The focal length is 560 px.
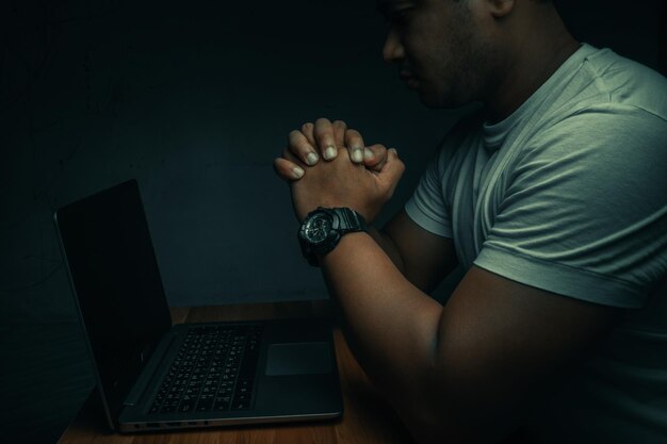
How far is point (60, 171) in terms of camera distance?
1.48m

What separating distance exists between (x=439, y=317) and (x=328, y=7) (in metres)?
1.00

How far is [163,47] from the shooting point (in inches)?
57.1

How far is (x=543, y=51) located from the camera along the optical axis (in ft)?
2.96

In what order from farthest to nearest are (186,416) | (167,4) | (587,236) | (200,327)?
(167,4), (200,327), (186,416), (587,236)

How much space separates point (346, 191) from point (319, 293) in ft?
2.42

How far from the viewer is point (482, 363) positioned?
26.2 inches

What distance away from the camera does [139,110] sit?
4.86ft

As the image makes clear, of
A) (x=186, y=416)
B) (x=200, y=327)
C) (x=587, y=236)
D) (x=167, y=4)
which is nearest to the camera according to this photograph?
(x=587, y=236)

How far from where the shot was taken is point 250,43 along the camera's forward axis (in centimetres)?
147

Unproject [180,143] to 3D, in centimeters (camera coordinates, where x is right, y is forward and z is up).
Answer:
(-41, 151, 21)

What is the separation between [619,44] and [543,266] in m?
1.10

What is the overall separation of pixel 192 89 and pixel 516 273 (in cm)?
108

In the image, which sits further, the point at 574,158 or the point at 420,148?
the point at 420,148

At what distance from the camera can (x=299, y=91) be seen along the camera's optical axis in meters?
1.50

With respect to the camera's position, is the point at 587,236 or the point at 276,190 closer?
the point at 587,236

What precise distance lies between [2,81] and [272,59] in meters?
0.69

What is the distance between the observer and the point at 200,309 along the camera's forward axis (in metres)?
1.28

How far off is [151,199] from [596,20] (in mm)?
1263

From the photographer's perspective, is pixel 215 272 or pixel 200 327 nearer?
pixel 200 327

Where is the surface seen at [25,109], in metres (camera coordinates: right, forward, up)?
(-0.79, 1.45, 0.29)

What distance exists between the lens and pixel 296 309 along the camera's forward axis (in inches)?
49.7

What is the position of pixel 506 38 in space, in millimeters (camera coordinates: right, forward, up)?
(276, 898, 292)
